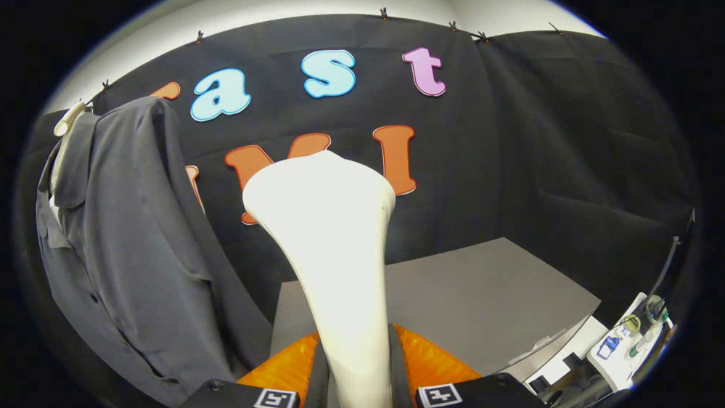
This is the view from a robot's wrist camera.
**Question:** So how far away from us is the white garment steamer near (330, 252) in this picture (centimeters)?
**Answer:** Looks like 10.9 cm.

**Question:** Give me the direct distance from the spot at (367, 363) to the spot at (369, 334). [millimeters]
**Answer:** Looks like 20 mm.

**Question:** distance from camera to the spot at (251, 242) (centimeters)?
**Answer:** It's roughly 88.9 cm from the lens.

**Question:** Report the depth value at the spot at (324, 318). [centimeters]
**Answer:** It's 10.4 cm away.

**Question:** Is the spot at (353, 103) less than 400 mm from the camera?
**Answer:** no

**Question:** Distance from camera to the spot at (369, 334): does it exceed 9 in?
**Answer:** no

